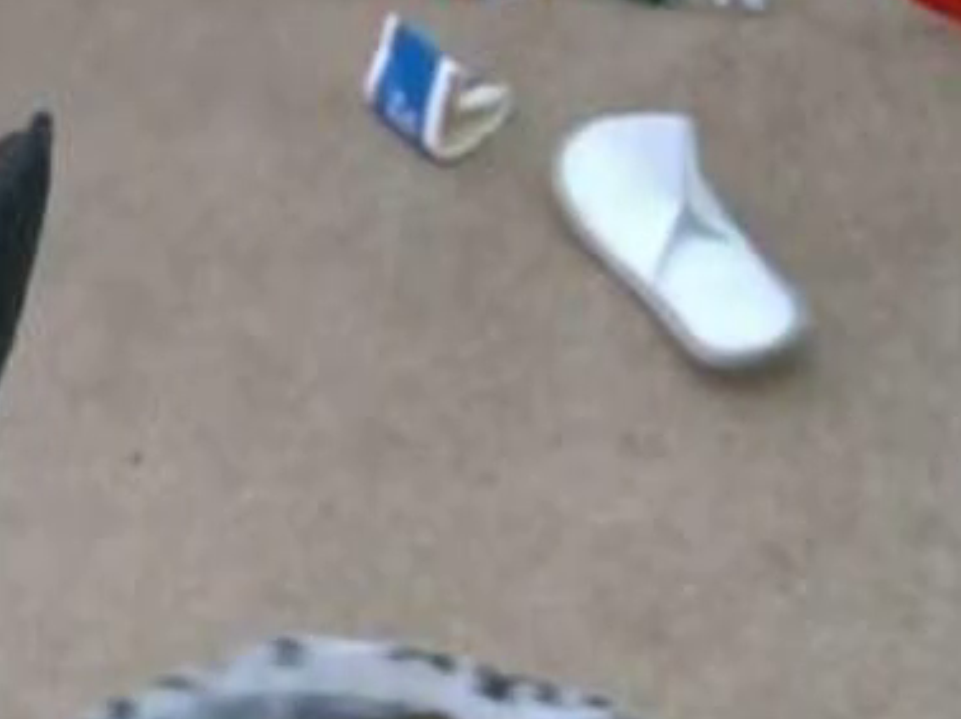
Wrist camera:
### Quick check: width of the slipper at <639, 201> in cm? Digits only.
8.8

